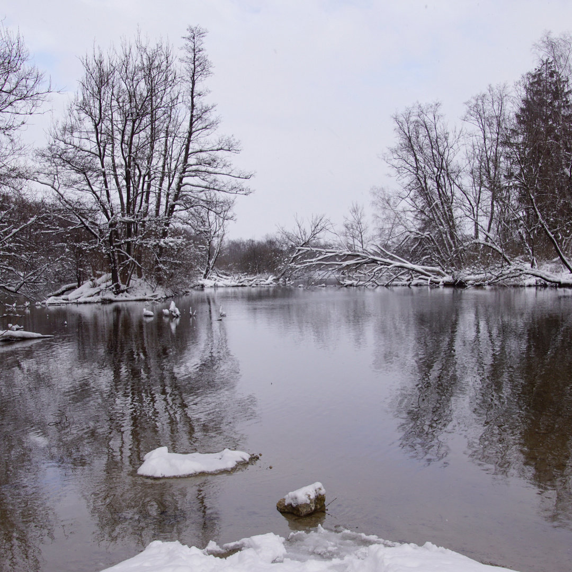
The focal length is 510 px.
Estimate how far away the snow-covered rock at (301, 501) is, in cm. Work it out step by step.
Edges: (278, 510), (325, 491)
Physical size ≈ 37.2 cm
Size in pixels = sqrt((325 - 278)^2 + (510 - 491)^2) = 51 px
Depth = focal length * physical size / size in pixels = 510 * 37.2 / 51 = 372.0 cm
